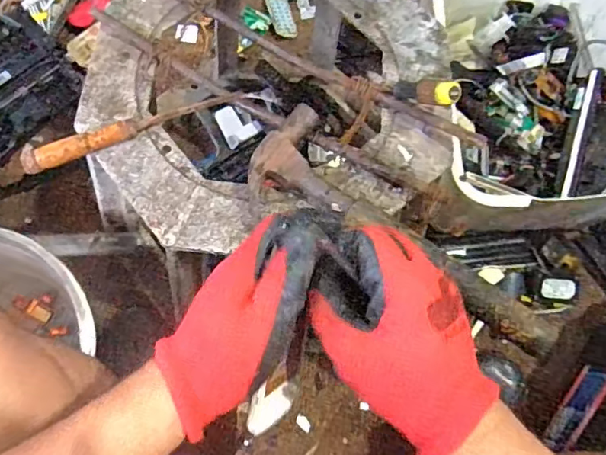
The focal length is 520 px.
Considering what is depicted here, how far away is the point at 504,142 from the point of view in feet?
2.600

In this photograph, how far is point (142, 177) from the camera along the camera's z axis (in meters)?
0.502

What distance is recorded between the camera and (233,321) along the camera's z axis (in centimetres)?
31.5

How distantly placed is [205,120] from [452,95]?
47.1cm

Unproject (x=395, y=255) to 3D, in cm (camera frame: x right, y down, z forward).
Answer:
(5.5, 1.6, 32.6)

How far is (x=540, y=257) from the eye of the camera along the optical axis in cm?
83.4

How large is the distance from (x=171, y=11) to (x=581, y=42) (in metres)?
0.634

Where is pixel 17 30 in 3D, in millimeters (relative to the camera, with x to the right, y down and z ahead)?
(-478, -328, 797)

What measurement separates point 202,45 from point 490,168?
1.771ft

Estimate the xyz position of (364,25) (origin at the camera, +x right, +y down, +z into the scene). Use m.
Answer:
(0.070, -0.232, 0.580)

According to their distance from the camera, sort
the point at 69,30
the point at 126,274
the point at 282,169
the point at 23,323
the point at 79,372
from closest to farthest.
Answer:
the point at 79,372 → the point at 282,169 → the point at 23,323 → the point at 126,274 → the point at 69,30

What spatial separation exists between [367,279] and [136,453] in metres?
0.165

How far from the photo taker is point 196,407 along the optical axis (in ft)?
1.020

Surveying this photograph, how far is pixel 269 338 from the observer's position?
31.1cm

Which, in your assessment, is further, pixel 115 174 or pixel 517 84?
pixel 517 84

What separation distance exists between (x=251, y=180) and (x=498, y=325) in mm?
245

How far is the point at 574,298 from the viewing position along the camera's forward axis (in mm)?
823

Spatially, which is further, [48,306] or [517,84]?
[517,84]

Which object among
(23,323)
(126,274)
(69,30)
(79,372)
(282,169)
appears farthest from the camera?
(69,30)

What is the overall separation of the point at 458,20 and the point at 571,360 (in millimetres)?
552

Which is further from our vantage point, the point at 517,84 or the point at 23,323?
the point at 517,84

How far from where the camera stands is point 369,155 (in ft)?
1.735

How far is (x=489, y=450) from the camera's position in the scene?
1.030ft
